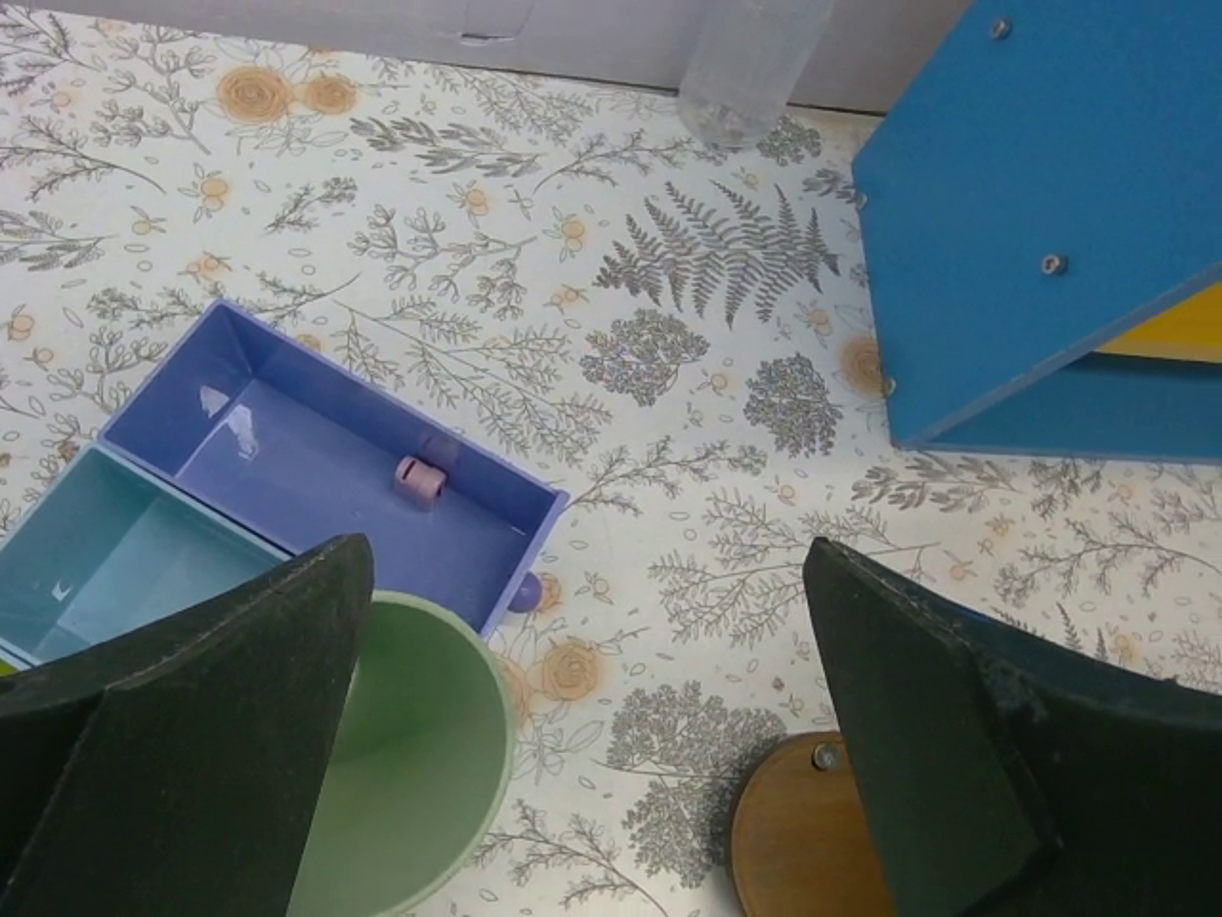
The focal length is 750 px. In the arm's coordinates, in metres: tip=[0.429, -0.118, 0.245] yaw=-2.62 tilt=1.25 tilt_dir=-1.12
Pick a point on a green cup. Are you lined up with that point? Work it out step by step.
Green cup: pixel (417, 774)
Where the gripper would land if lowered vertically: (489, 665)
Gap right in the image ≈ -0.030 m
Gap up in the image ≈ -0.045 m
Image right, in the arm's axes = (cos(yaw), sin(yaw)) = (cos(-2.62), sin(-2.62)) = (-0.867, -0.498)
Image up, in the arm's axes = (-sin(yaw), cos(yaw)) = (0.498, -0.867)
Move = gap right · image right + gap up · image up = -0.030 · (-0.867, -0.498) + (-0.045) · (0.498, -0.867) = (0.004, 0.054) m
New position = tip + move = (0.429, -0.118) + (0.004, 0.054) = (0.433, -0.064) m
Length of the move = √(0.004² + 0.054²) = 0.054 m
Lined up (within 0.02 m)? 0.054 ≥ 0.02, so no
